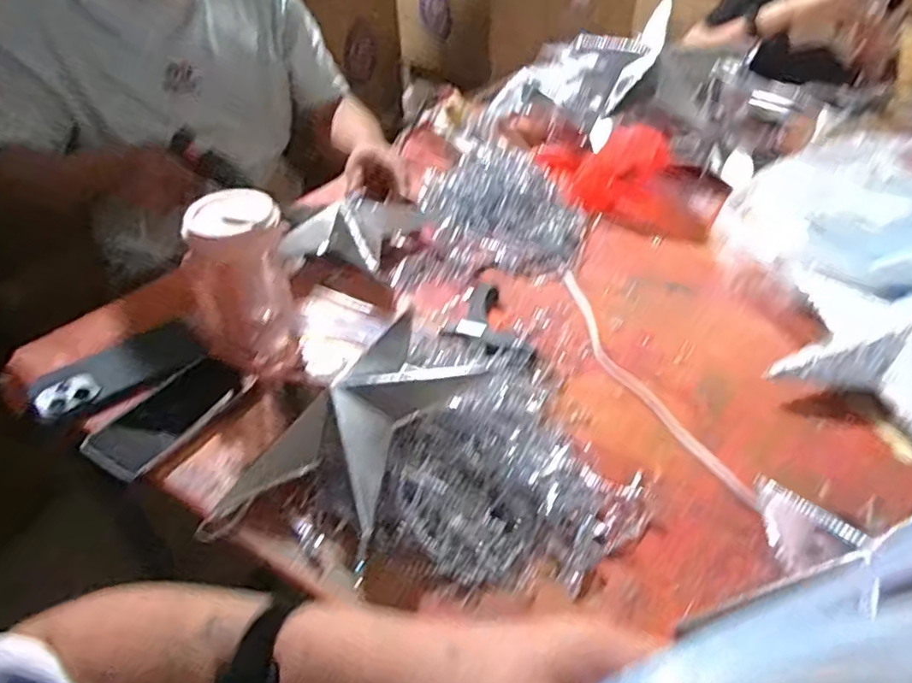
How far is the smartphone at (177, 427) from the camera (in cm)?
63.5
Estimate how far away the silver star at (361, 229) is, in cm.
82.8
